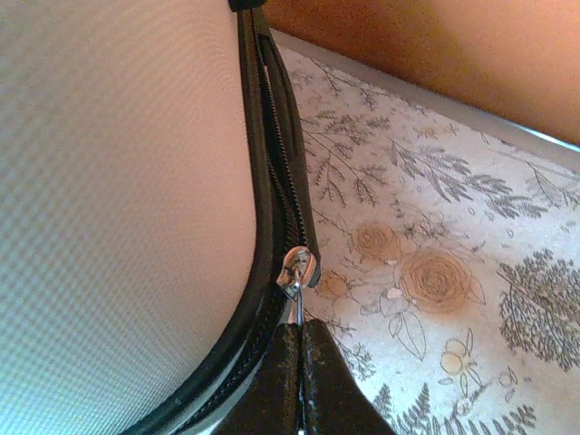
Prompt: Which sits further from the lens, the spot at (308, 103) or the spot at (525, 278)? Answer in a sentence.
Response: It would be the spot at (308, 103).

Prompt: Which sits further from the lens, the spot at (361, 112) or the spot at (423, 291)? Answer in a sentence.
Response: It would be the spot at (361, 112).

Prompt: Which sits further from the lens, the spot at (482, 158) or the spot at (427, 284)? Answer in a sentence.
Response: It would be the spot at (482, 158).

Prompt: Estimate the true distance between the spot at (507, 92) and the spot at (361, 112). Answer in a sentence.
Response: The distance is about 4.3 inches.

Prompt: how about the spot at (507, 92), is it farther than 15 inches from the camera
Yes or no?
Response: No

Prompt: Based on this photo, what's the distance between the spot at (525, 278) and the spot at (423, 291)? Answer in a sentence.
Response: My estimate is 2.2 inches.

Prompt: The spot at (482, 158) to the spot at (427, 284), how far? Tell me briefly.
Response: Straight line: 4.1 inches.

